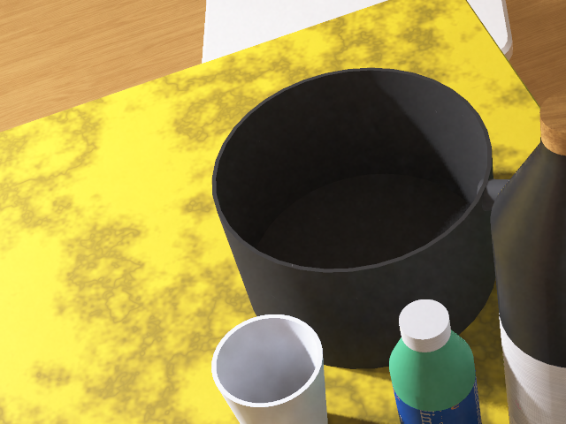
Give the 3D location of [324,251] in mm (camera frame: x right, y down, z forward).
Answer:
(32, 31, 1006)

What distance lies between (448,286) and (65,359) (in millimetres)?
305

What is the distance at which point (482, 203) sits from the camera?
87.4cm

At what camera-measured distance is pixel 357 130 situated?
3.340ft

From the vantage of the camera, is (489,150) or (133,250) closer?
(489,150)

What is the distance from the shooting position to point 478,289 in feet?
3.035

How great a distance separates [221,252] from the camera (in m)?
1.031

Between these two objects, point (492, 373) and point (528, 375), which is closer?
point (528, 375)

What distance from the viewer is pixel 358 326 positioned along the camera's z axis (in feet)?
2.918

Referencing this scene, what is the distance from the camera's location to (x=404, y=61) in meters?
1.144

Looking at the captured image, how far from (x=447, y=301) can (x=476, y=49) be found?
1.052 ft

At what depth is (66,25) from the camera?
2.732 meters

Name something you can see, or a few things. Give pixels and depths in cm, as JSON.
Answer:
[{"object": "bottle", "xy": [432, 369], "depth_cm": 77.3}]

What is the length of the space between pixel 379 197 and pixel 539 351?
33.7 cm

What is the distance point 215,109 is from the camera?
3.761 feet

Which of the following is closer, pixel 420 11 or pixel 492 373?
pixel 492 373

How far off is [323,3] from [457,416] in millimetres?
1168

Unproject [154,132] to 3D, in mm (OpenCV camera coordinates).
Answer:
(-114, -70, 1141)
